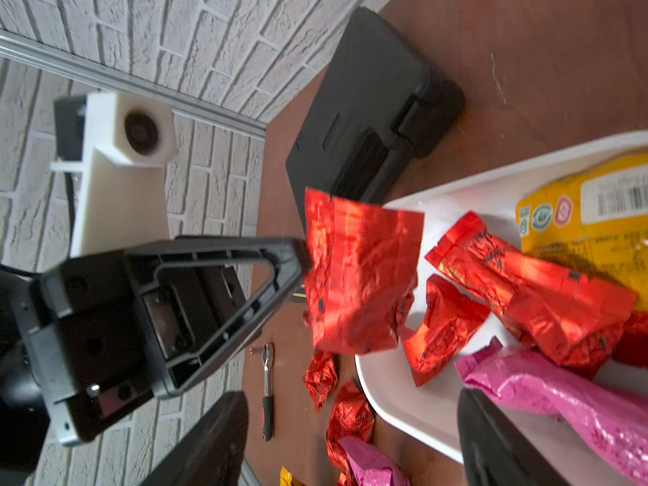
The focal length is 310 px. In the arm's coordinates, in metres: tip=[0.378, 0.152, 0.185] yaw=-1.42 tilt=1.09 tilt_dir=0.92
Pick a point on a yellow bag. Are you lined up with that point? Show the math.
Yellow bag: at (639, 221)
Spot straight below the gripper: (531, 371)
Offset right in the image: about 0.056 m
Offset up in the image: about 0.060 m
Image right, in the arm's axes = (cos(yaw), sin(yaw)) = (cos(-1.42), sin(-1.42)) = (0.150, -0.989)
Image up, in the arm's axes = (-sin(yaw), cos(yaw)) = (0.989, 0.150)
Move = offset right * image right + offset up * image up = 0.056 * (0.150, -0.989) + 0.060 * (0.989, 0.150) = (0.068, -0.046) m
Goal = tip + move = (0.378, 0.152) + (0.068, -0.046) = (0.446, 0.106) m
Distance to move = sqrt(0.068^2 + (-0.046)^2) = 0.082 m
Lined up (within 0.02 m)? 0.082 >= 0.02, so no
